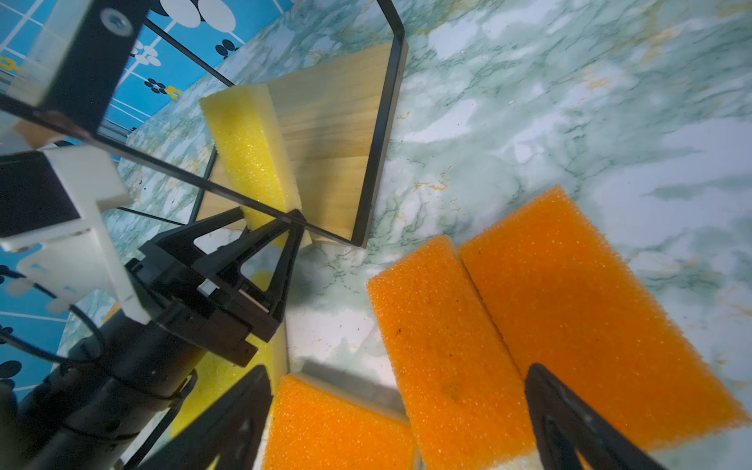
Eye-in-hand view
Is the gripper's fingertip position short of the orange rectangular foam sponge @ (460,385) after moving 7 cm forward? No.
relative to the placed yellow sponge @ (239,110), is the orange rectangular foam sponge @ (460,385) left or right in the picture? right
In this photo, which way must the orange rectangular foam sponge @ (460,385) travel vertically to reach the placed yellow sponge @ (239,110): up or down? up
